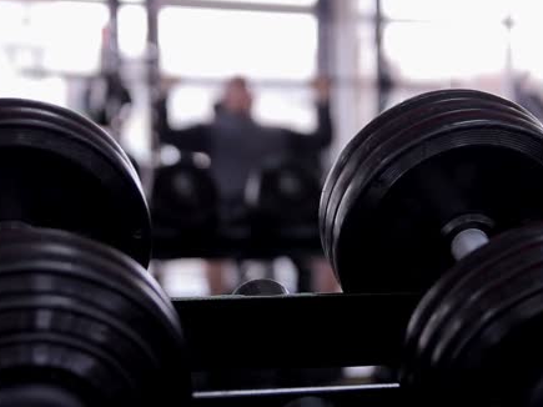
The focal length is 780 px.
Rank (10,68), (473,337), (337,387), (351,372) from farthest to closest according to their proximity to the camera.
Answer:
(10,68) → (351,372) → (337,387) → (473,337)

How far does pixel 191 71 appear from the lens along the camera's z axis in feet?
18.3

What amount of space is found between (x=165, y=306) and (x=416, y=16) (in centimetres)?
570

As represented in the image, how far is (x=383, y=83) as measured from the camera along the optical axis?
5146mm

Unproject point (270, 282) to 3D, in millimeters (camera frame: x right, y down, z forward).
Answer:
(-1, 93, 915)

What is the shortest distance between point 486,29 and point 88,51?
306 centimetres

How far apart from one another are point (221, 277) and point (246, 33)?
2.38m

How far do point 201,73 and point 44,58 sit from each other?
1078 mm

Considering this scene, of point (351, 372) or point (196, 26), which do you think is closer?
point (351, 372)

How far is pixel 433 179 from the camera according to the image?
0.86 m

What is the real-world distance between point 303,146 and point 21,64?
204cm

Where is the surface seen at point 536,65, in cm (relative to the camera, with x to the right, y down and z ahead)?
(210, -110, 613)

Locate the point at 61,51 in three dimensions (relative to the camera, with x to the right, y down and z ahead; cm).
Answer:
(-138, -100, 519)

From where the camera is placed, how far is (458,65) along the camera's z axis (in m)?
6.15

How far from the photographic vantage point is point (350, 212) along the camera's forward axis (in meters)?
0.87

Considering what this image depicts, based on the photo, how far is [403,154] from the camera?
0.85 meters

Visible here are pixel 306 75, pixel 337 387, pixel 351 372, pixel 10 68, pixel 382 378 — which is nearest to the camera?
pixel 337 387

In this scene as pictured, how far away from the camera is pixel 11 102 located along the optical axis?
848 mm

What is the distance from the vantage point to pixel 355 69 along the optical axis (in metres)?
6.11

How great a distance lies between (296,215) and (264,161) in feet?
2.83

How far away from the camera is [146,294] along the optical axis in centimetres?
57

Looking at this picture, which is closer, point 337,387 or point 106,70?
point 337,387

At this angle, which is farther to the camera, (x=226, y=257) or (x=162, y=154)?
(x=162, y=154)
